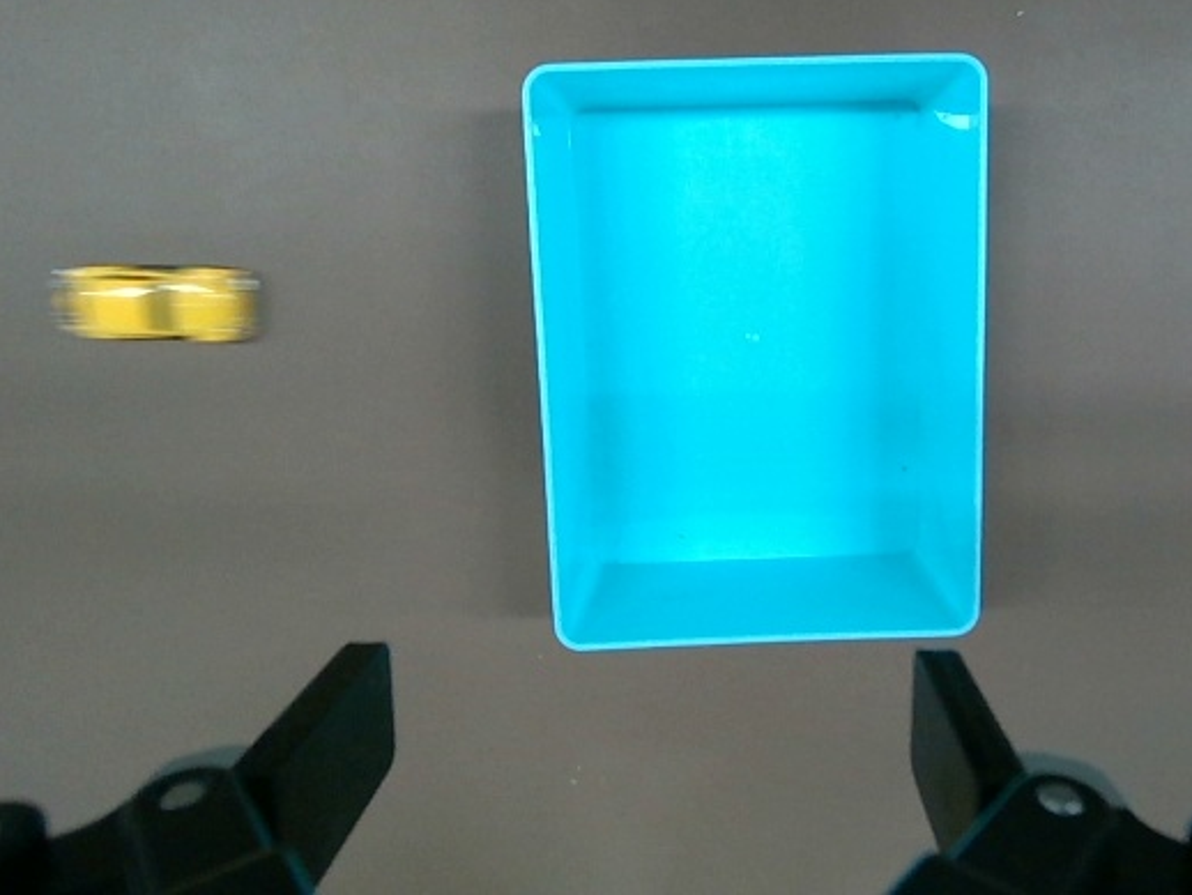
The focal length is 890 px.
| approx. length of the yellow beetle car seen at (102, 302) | 12.7 centimetres |
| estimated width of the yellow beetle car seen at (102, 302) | 4.7 centimetres |
